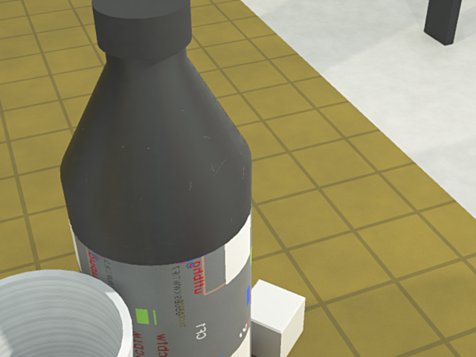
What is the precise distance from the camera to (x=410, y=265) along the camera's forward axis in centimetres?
39.1

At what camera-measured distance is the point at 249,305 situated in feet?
0.900

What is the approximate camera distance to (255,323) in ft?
1.062

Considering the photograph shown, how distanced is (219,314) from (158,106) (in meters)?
0.087

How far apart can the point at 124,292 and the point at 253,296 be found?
11.4 cm

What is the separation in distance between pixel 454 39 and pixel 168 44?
7.144 feet

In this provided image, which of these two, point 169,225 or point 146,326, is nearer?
point 169,225

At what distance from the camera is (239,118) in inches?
20.59

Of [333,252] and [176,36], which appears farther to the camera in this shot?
[333,252]

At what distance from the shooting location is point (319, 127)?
1.679 ft

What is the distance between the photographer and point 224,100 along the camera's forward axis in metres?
0.546

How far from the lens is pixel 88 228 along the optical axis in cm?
22.4

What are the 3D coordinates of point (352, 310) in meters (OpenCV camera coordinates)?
(0.063, 0.072, 0.363)

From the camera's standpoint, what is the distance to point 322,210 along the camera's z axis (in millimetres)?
431

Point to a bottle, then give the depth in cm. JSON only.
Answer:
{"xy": [162, 188], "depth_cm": 21.1}

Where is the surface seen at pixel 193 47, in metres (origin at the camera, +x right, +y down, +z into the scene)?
(-0.042, -0.123, 0.624)

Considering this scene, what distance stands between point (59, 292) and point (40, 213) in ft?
0.659
